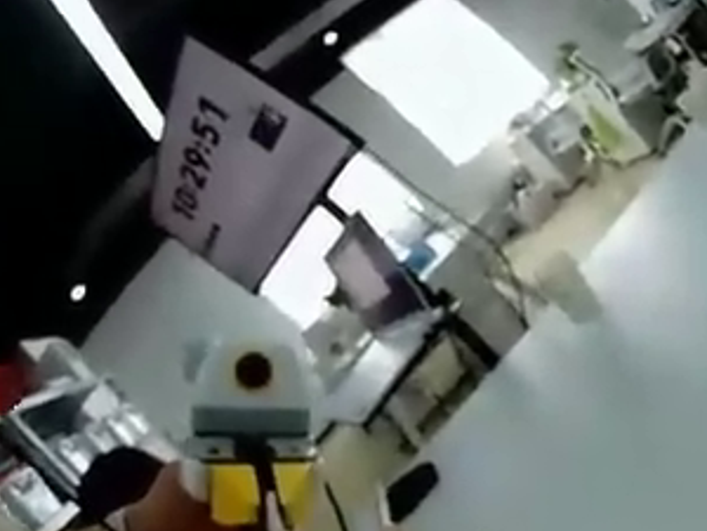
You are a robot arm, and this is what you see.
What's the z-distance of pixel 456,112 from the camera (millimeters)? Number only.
4437
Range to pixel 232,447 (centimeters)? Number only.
26.1
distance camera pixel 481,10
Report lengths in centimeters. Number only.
442.3
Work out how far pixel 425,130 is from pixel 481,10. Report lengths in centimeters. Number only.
146.5
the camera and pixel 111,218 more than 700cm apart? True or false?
false
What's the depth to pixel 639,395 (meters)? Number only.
0.502
